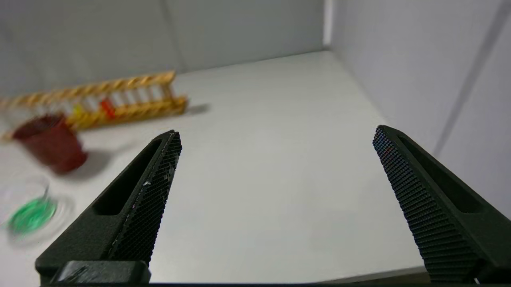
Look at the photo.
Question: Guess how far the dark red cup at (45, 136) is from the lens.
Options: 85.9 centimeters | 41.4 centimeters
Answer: 41.4 centimeters

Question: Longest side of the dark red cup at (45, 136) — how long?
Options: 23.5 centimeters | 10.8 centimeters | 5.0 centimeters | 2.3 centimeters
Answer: 10.8 centimeters

